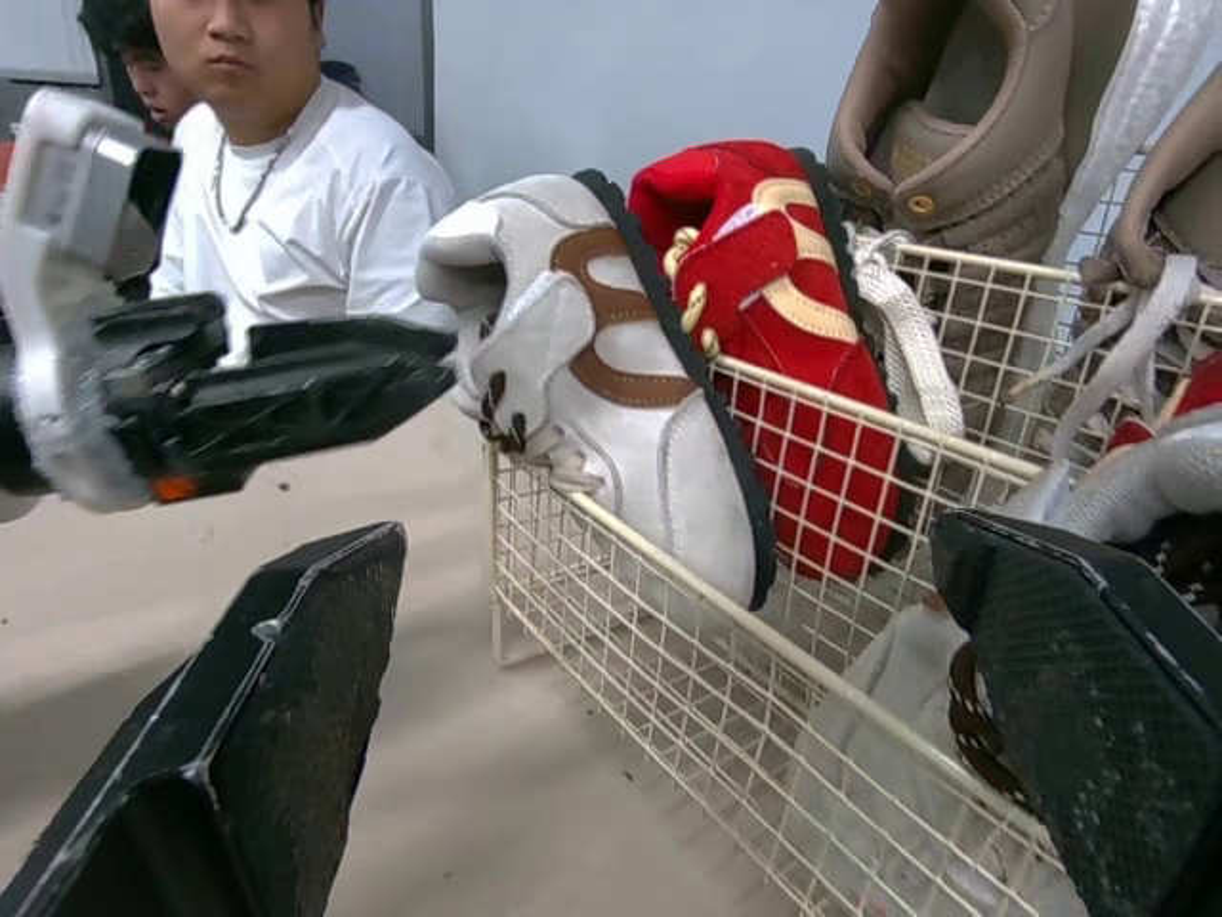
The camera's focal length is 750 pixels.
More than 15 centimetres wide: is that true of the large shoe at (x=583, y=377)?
No.
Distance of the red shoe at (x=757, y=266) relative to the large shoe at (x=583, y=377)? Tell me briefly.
I get 7.0 centimetres.
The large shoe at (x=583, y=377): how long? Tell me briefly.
Roughly 12.6 centimetres at its longest.
